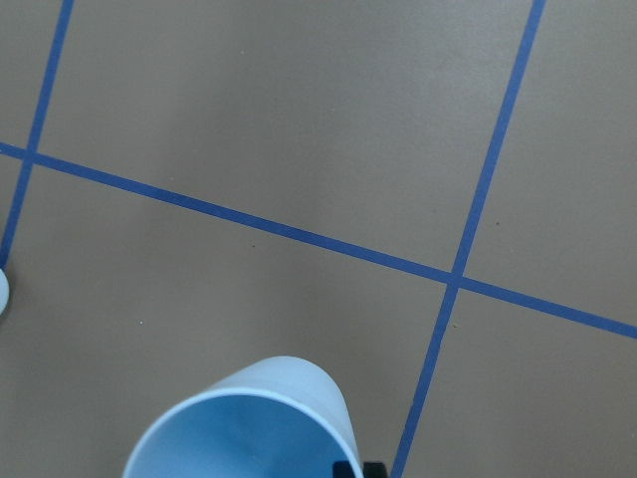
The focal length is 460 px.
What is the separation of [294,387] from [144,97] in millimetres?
322

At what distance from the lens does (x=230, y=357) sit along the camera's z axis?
1.332 ft

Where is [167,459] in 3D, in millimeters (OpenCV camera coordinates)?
(-59, 87, 180)

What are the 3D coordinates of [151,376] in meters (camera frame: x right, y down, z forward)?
(-0.149, 0.125, 0.410)

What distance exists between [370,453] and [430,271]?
0.168 m

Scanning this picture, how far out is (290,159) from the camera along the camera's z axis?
15.78 inches

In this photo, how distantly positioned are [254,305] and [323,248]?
7.9 cm

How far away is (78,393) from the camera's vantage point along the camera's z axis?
16.28 inches

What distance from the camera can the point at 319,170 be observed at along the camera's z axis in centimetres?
39.9

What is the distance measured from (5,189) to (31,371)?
0.547 feet

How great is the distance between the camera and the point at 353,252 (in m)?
0.399

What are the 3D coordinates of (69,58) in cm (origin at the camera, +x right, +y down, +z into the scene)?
(-22.3, -16.0, 40.8)

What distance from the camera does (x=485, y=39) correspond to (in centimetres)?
39.1

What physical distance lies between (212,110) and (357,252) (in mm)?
178

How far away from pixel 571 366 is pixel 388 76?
0.966 feet

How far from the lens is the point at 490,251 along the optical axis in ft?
1.291

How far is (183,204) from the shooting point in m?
0.406

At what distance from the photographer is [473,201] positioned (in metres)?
0.394
